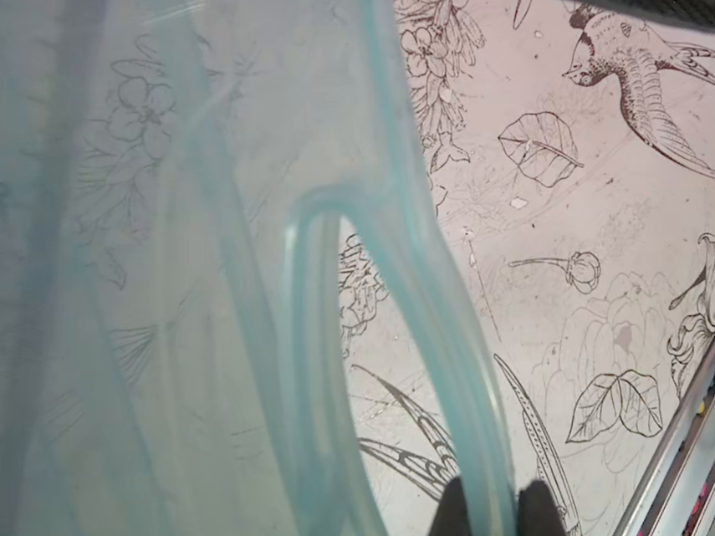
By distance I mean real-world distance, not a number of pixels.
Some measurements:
Prompt: What is the distance between the spot at (3, 263) and the spot at (697, 294), measured point to point?
Response: 29.7 cm

Prompt: Please tell me the depth of the spot at (697, 294) as seen from the camera.
Response: 28.2 cm

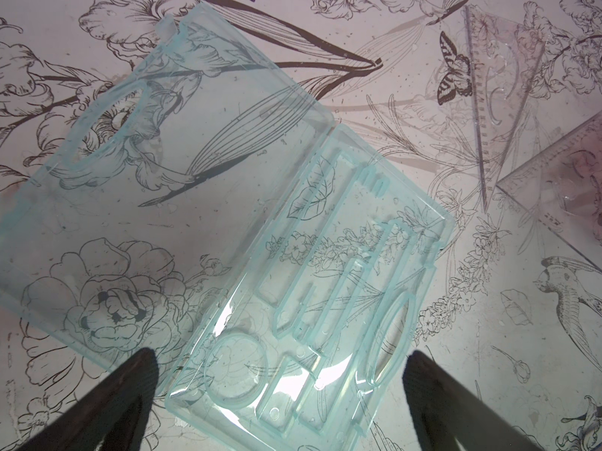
Prompt: What is the distance between the spot at (51, 123) and the spot at (241, 184), measured point to point?
Response: 14.4 cm

Prompt: Please tell me the depth of the spot at (94, 180) as seen from the camera.
Response: 17.6 cm

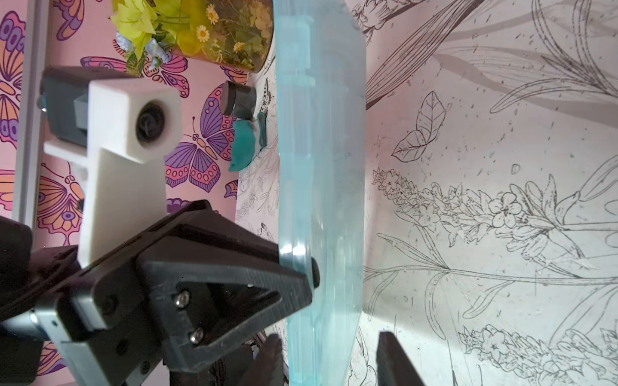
Prompt: What is the distance between the spot at (615, 286) and the spot at (515, 366), measured point to point?
Response: 7.5 cm

Prompt: Please tell me the depth of the spot at (566, 370) as seen from the camera.
Response: 15.6 cm

